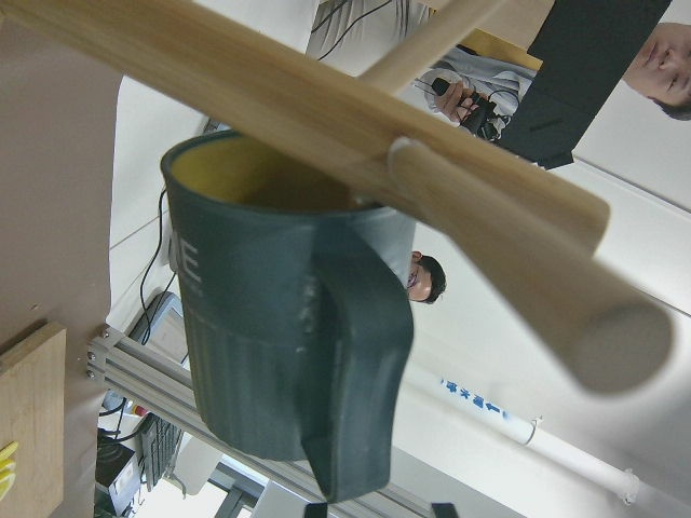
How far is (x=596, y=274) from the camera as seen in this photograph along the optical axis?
0.184 feet

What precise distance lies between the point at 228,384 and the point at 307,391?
0.023m

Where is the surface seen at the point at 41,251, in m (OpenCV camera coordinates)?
(-0.241, -0.008, 0.397)

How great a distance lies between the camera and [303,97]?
115 millimetres

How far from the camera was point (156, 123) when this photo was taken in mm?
651

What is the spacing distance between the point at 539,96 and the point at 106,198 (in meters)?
0.712

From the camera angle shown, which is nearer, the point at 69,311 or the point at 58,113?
the point at 58,113

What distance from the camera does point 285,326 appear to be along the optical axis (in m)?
0.127

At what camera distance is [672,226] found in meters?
2.144

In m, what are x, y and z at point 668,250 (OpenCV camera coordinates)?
(1.420, -0.049, 2.202)

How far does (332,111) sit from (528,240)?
0.066 m

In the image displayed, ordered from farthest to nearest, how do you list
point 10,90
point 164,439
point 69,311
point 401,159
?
point 164,439 > point 69,311 > point 10,90 > point 401,159

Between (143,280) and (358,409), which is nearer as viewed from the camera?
(358,409)

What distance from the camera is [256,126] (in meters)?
0.120

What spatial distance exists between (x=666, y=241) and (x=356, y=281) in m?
2.498

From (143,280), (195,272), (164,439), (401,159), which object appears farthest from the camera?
(164,439)

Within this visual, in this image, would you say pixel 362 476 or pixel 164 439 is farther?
pixel 164 439

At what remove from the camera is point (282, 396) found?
142 mm

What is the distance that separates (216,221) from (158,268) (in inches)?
31.55

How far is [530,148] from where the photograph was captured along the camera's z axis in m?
0.896

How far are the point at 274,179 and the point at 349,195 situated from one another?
1.00 inches

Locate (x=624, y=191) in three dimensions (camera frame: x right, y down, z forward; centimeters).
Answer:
(119.0, -30.1, 214.2)

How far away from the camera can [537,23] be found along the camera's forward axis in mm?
800
